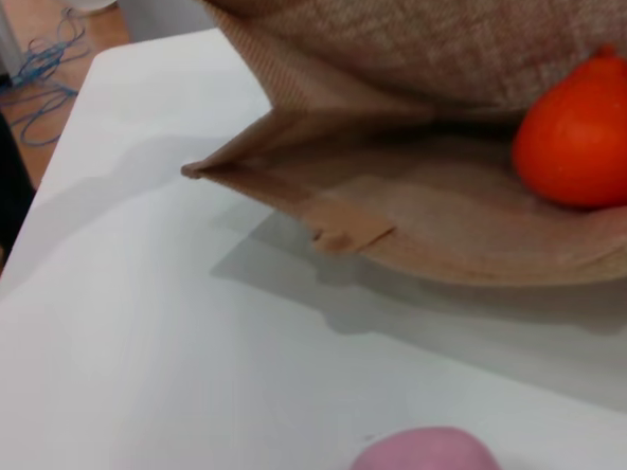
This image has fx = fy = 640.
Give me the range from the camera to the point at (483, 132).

approx. 42.2 centimeters

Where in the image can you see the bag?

(449, 41)

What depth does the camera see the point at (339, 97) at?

approx. 36.2 centimeters

